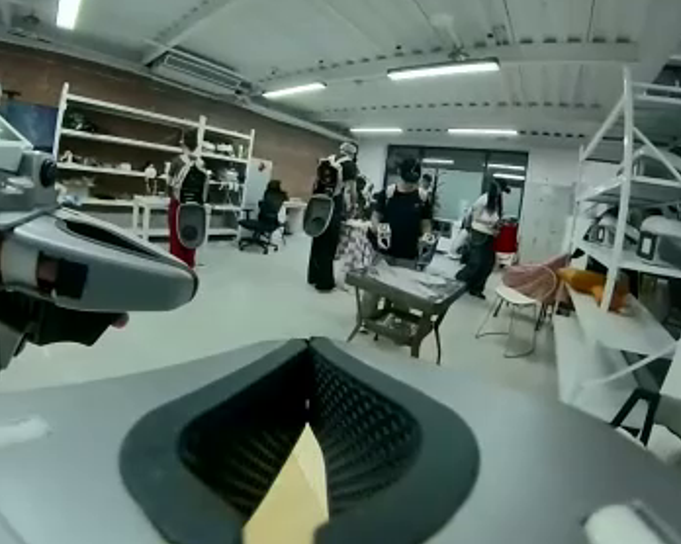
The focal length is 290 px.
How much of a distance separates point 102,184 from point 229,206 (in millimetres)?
2064

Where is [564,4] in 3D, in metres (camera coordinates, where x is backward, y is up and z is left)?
(-1.441, 1.978, -1.917)

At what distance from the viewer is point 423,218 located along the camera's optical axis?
2.262 m

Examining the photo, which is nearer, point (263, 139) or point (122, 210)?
point (122, 210)

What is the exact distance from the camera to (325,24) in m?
2.347

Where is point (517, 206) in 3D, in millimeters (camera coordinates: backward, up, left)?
(-4952, 1055, -3270)

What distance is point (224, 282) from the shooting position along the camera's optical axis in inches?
123.77

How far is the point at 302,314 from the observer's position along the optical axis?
2804 mm

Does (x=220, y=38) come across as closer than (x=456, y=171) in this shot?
Yes

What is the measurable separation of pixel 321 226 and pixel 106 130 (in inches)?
128.73

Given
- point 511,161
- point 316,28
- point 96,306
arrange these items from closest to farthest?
point 96,306 → point 316,28 → point 511,161

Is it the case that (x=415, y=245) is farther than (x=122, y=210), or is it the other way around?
(x=122, y=210)

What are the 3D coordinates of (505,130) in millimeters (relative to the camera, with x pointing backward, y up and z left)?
(-4194, 2196, -2811)

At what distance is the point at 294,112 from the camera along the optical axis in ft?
16.496

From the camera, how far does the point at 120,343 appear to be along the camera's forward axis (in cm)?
169.7

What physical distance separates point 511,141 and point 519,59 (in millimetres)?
2923

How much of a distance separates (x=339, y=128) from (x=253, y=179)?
1972 mm

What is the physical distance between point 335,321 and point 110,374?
1827 mm

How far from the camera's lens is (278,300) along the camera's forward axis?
3.002 meters

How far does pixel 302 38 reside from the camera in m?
2.674

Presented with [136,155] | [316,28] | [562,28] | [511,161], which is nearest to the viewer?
[562,28]

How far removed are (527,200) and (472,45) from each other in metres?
3.676

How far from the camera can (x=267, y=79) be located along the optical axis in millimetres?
4014
